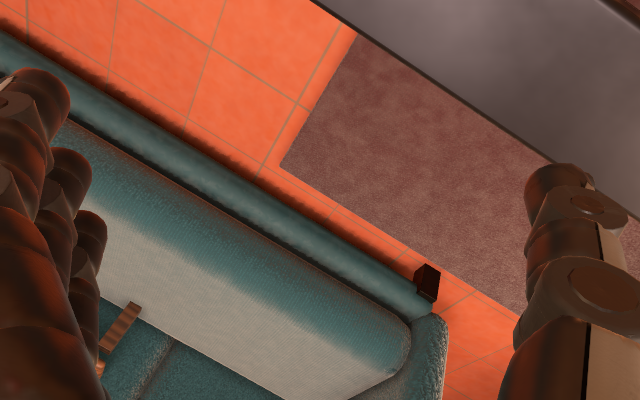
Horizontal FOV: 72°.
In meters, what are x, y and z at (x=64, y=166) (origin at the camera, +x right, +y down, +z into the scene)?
(-0.070, -0.009, 0.120)

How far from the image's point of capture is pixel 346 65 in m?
1.183

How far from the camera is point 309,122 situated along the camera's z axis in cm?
134.0

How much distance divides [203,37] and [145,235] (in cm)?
61.2

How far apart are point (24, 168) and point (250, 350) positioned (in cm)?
163.1

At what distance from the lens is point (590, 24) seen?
0.757 feet

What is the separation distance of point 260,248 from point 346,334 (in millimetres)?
382

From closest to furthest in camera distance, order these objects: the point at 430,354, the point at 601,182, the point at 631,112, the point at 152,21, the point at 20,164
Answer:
1. the point at 20,164
2. the point at 631,112
3. the point at 601,182
4. the point at 152,21
5. the point at 430,354

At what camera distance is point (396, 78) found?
1.163m

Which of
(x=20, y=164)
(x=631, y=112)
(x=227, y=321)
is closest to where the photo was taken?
(x=20, y=164)

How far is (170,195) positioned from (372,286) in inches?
28.53

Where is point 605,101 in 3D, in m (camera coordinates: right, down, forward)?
(0.163, -0.056, 0.253)

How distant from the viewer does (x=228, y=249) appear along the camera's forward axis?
1.347 m

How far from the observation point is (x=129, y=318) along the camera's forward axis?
1.611 meters

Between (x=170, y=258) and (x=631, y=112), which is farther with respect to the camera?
(x=170, y=258)

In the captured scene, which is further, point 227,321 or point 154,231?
point 227,321

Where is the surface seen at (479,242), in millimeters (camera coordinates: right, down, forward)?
(518, 138, 1436)

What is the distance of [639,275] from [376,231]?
80.6cm

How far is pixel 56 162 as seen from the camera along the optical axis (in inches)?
4.73

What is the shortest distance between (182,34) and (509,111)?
1.235 m

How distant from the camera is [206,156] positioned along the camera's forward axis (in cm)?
147.5

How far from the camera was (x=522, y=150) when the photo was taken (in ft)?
3.881

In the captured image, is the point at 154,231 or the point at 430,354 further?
the point at 430,354
